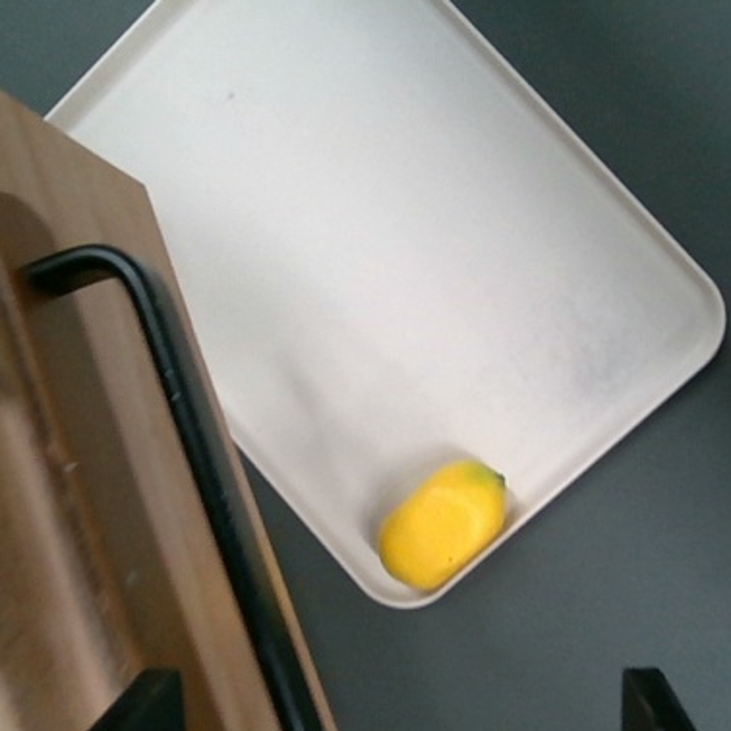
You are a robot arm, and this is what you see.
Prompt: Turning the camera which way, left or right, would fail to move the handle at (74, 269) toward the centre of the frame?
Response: right

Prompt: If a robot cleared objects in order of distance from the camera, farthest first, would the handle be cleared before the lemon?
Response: no

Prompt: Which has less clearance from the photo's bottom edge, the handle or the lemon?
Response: the lemon

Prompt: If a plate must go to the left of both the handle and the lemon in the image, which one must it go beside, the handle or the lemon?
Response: the handle

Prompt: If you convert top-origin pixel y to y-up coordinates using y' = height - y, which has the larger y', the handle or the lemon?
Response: the handle

